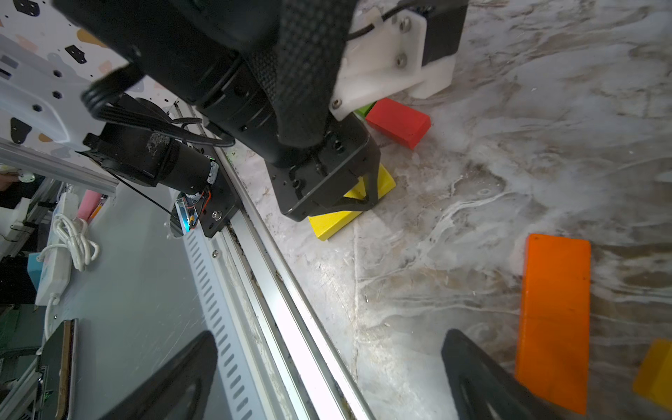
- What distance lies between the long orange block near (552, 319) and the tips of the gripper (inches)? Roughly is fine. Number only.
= 5
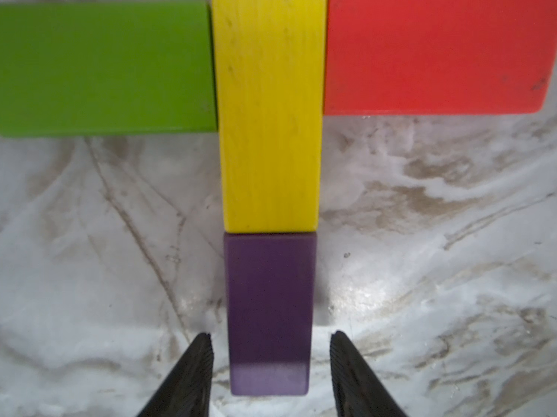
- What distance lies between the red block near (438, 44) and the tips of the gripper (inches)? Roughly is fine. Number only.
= 4
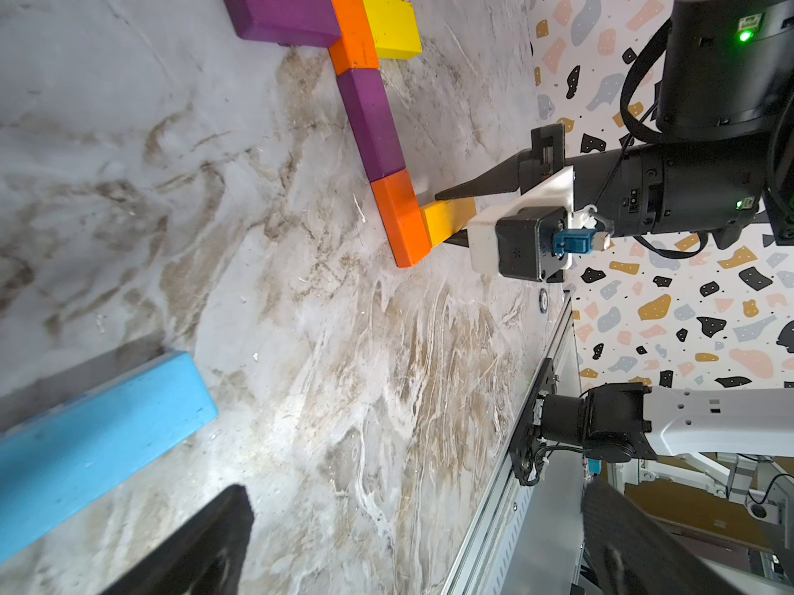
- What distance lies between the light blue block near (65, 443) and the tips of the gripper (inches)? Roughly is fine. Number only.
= 4
